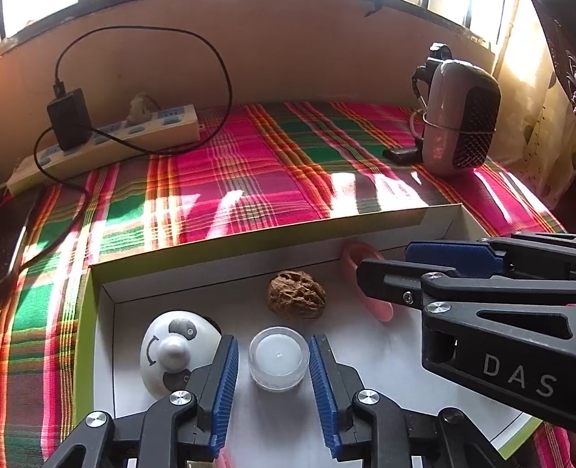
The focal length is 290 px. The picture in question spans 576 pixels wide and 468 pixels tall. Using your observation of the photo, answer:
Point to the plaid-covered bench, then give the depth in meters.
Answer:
(226, 178), 0.243 meters

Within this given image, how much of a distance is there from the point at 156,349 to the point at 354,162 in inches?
9.75

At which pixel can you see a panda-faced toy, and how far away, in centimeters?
[175, 349], 10.3 centimeters

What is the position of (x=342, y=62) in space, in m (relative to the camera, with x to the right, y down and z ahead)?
(0.092, -0.285, 0.405)

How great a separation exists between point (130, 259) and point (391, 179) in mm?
233

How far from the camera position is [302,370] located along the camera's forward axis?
0.110m

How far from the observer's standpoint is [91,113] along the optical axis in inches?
12.44

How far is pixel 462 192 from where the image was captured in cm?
26.7

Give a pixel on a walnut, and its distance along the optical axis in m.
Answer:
(297, 295), 0.129 m

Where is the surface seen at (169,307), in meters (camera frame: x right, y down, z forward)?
(-0.065, 0.039, 0.144)

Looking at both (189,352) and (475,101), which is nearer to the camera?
(189,352)

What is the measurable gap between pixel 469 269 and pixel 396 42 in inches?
18.28

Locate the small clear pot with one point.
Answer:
[278,357]

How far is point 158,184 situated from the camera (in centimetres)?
23.3

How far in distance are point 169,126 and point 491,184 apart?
1.288 ft

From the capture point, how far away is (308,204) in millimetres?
220

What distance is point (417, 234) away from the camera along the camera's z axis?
18.6 centimetres

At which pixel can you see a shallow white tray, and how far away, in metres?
[106,280], 0.128 metres

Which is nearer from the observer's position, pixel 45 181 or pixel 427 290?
pixel 427 290

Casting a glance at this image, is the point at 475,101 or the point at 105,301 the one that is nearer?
the point at 105,301

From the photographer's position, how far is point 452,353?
0.208 feet

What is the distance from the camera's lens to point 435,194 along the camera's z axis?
0.254 m
